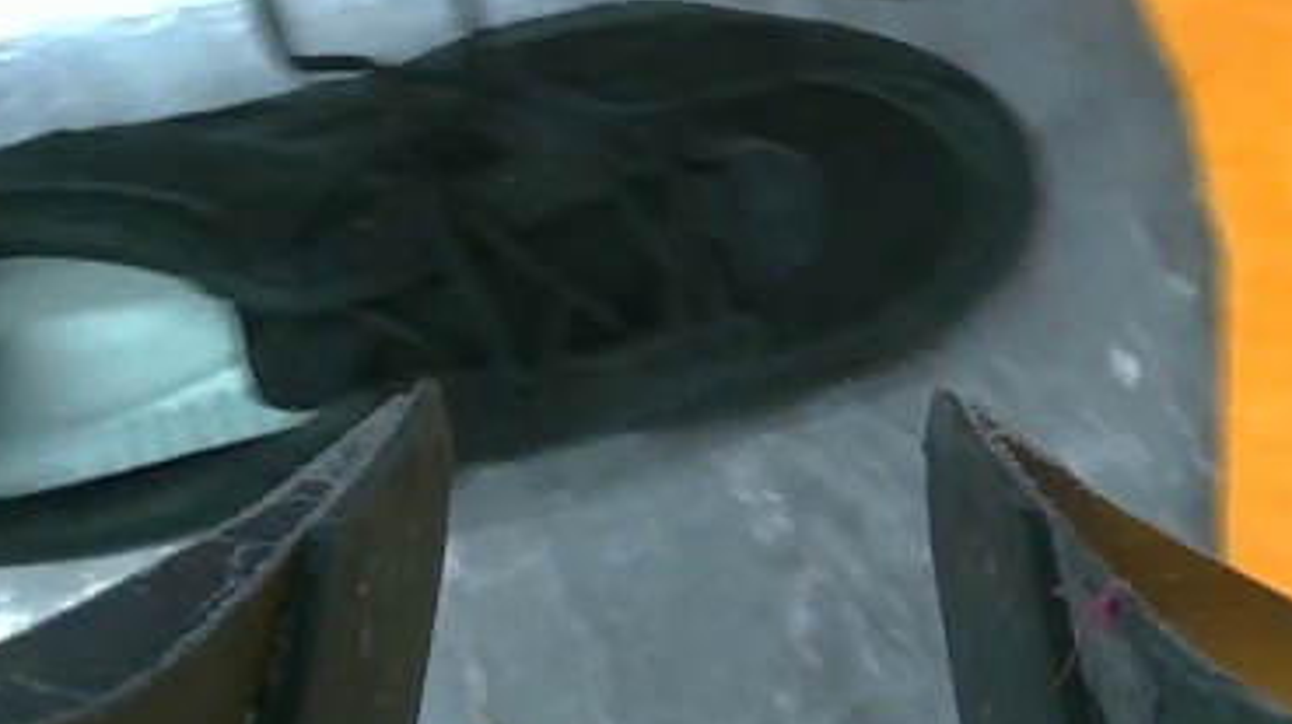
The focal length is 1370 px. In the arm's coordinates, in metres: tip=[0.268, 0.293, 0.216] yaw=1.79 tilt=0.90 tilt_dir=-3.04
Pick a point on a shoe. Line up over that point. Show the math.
Shoe: pixel (621, 218)
Spot straight below the gripper: (606, 367)
Error right in the image ~ 0.004 m
Error up in the image ~ 0.029 m
Image right, in the arm's axes = (cos(yaw), sin(yaw)) = (cos(1.79), sin(1.79)) = (-0.217, 0.976)
Image up, in the arm's axes = (-sin(yaw), cos(yaw)) = (-0.976, -0.217)
Move = error right * image right + error up * image up = 0.004 * (-0.217, 0.976) + 0.029 * (-0.976, -0.217) = (-0.029, -0.002) m
Target = tip + move = (0.268, 0.293) + (-0.029, -0.002) = (0.239, 0.291) m
Distance to move = sqrt((-0.029)**2 + (-0.002)**2) = 0.029 m
Lined up to begin with (within 0.02 m)? 0.029 >= 0.02, so no
